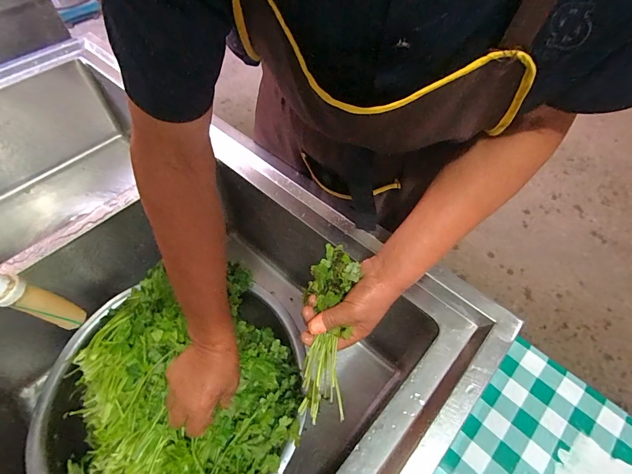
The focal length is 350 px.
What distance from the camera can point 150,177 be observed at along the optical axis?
1.150 ft

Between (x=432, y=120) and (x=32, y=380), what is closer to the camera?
(x=432, y=120)

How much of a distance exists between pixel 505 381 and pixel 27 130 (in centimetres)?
115.6

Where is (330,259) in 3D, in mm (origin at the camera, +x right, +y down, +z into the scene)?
(21, 32, 506)

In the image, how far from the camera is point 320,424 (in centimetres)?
62.5

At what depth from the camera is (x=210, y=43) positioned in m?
0.273

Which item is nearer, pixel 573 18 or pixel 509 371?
pixel 573 18

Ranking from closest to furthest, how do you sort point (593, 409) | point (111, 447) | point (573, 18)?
point (573, 18) → point (593, 409) → point (111, 447)

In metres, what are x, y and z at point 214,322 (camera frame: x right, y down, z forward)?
(-0.127, 0.107, 0.432)

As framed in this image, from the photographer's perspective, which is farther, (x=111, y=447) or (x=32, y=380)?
(x=32, y=380)

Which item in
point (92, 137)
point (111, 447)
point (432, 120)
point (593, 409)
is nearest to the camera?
point (432, 120)

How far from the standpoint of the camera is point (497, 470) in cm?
40.2

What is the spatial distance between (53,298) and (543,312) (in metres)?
1.422

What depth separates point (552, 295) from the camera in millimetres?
1270

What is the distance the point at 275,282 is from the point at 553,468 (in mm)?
529

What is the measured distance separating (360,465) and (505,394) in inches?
8.50

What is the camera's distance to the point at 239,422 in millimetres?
516

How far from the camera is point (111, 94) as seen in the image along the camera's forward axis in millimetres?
927

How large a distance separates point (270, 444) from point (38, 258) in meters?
0.444

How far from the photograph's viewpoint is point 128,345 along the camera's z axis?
0.530 meters

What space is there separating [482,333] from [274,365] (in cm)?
32.3

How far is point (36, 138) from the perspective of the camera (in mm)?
892

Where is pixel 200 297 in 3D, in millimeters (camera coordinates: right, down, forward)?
(-139, 73, 418)
